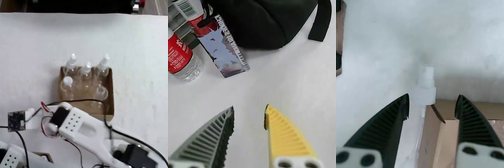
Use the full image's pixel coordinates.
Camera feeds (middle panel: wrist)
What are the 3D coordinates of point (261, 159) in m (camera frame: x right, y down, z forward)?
(0.011, 0.090, 0.188)

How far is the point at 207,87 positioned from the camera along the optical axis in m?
0.303

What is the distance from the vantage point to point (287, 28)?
0.876 ft

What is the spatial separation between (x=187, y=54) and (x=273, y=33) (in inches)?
7.31

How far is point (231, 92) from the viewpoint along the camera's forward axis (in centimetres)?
26.9

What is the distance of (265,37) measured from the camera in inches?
10.75

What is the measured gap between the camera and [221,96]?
27.5cm

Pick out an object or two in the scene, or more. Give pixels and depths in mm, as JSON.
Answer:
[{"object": "black bag", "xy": [272, 17], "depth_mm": 250}, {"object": "printed card", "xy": [225, 49], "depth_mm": 265}]

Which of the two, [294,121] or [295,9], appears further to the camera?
[295,9]

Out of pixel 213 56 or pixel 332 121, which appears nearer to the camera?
pixel 332 121

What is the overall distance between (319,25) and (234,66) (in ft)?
0.510

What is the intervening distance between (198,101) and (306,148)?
23.9cm

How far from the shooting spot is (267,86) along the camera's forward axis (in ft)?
0.806

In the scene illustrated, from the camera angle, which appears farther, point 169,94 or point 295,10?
point 169,94

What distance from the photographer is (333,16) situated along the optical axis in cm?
27.9

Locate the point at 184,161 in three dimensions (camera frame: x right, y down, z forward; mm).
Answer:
(-33, 38, 77)

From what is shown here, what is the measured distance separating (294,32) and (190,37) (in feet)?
1.065

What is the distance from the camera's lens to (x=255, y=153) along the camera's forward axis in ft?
0.642
